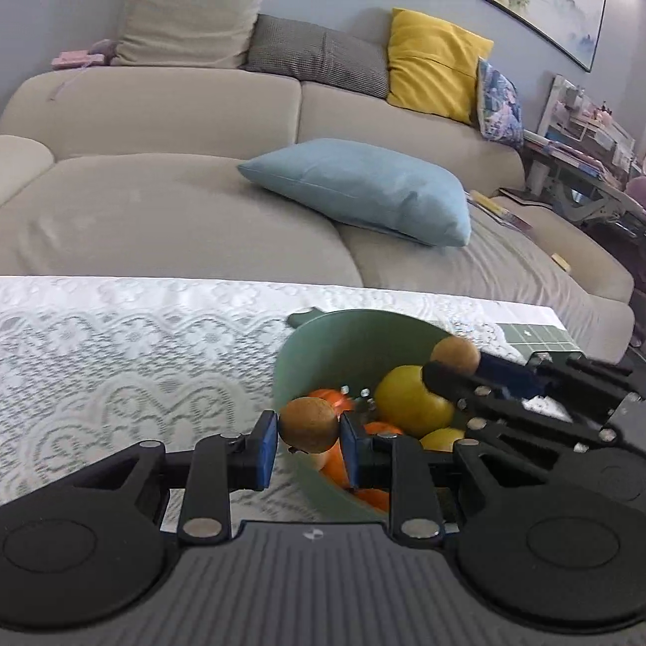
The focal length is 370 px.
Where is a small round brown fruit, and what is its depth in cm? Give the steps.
Pixel: (309, 420)
Endpoints: (308, 397), (308, 452)
Span in pixels = 452 - 397 = 55 px
Actual span ≈ 2.3 cm
Distance = focal length · actual span / span in pixels = 370 · 2.3 / 55 = 15.5 cm
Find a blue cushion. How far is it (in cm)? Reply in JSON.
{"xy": [361, 185], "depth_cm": 63.0}
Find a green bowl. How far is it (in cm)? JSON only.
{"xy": [350, 348], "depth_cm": 31.9}
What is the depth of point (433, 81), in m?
1.035
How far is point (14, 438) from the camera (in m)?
0.217
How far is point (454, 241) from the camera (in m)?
0.624
